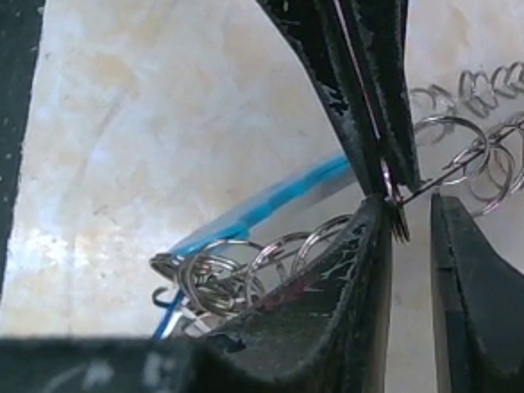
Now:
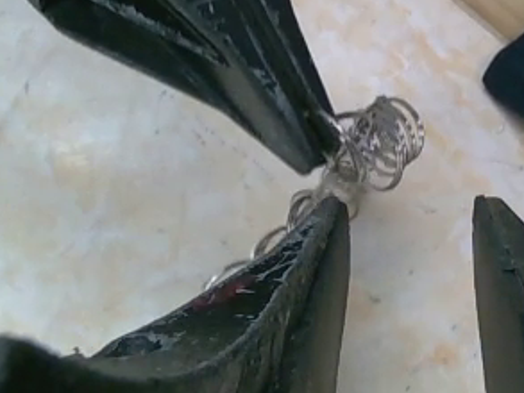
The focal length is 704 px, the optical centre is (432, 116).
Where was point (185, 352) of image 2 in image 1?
on the gripper
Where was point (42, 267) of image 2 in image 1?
[186, 129]
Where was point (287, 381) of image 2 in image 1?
on the gripper
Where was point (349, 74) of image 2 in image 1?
out of view
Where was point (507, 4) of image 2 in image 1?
out of view
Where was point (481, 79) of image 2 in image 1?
out of view
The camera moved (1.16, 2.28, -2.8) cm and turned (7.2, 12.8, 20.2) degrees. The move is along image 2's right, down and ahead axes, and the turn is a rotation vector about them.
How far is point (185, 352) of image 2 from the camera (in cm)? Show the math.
Same point in image 1: it moves with the camera, so can't triangulate
Depth by eye ≈ 7.1 cm
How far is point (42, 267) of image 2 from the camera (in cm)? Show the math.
Same point in image 1: (186, 129)
Lens distortion: too large to triangulate
Depth by eye ≈ 28.2 cm
